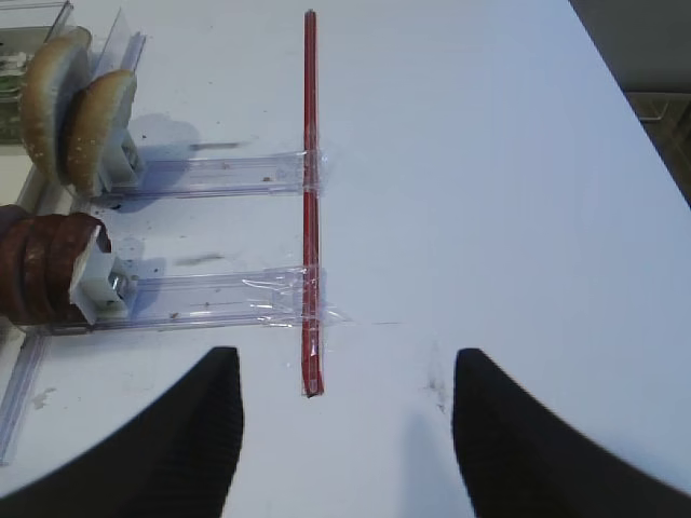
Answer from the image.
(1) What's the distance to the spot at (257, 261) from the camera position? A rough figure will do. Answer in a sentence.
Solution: It's 352 mm away.
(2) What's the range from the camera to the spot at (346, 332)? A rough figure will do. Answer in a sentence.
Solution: I'd estimate 319 mm.
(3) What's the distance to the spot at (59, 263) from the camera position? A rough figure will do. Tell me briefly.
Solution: Approximately 289 mm.
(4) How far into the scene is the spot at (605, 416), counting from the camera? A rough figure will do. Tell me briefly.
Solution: About 287 mm from the camera.
